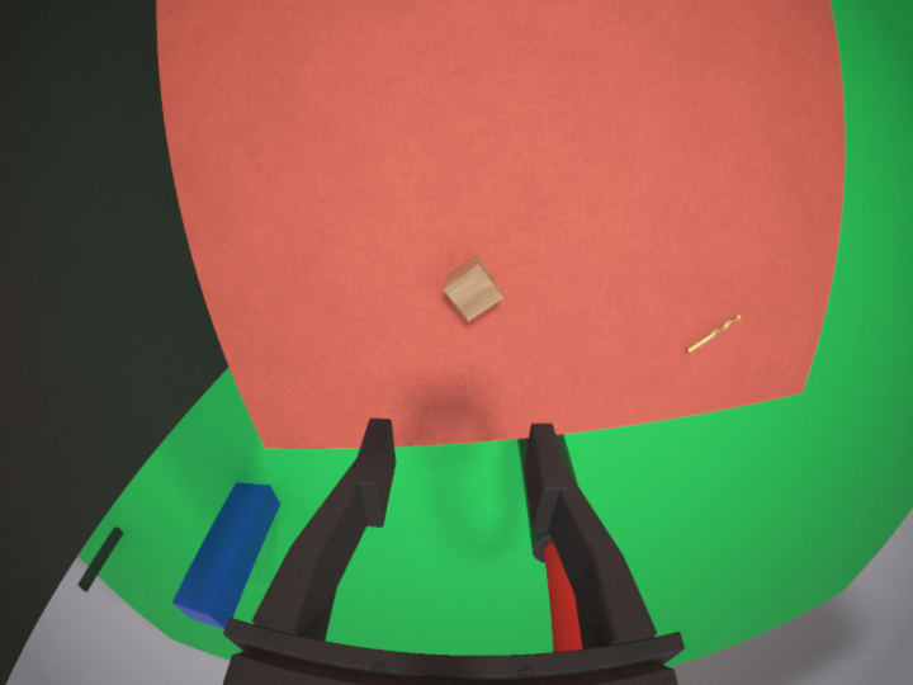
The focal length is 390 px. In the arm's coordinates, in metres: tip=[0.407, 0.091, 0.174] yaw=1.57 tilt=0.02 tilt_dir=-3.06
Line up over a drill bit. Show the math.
Drill bit: pixel (712, 335)
Spot straight below the gripper: (465, 294)
Gap right in the image ≈ 0.262 m
Gap up in the image ≈ -0.043 m
Image right, in the arm's axes = (cos(yaw), sin(yaw)) = (cos(1.57), sin(1.57)) = (0.001, 1.000)
Image up, in the arm's axes = (-sin(yaw), cos(yaw)) = (-1.000, 0.001)
Move = gap right × image right + gap up × image up = 0.262 × (0.001, 1.000) + (-0.043) × (-1.000, 0.001) = (0.043, 0.262) m
New position = tip + move = (0.407, 0.091) + (0.043, 0.262) = (0.450, 0.353) m
Distance to move = √(0.043² + 0.262²) = 0.266 m
Lined up before moving (within 0.02 m)? 0.266 ≥ 0.02, so no
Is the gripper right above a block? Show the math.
Block: pixel (472, 288)
Spot straight below the gripper: (465, 294)
Gap right in the image ≈ 0.006 m
Gap up in the image ≈ 0.005 m
Image right, in the arm's axes = (cos(yaw), sin(yaw)) = (cos(1.57), sin(1.57)) = (0.001, 1.000)
Image up, in the arm's axes = (-sin(yaw), cos(yaw)) = (-1.000, 0.001)
Move = gap right × image right + gap up × image up = 0.006 × (0.001, 1.000) + 0.005 × (-1.000, 0.001) = (-0.005, 0.006) m
New position = tip + move = (0.407, 0.091) + (-0.005, 0.006) = (0.402, 0.097) m
Distance to move = √((-0.005)² + 0.006²) = 0.008 m
Lined up (within 0.02 m)? 0.008 < 0.02, so yes
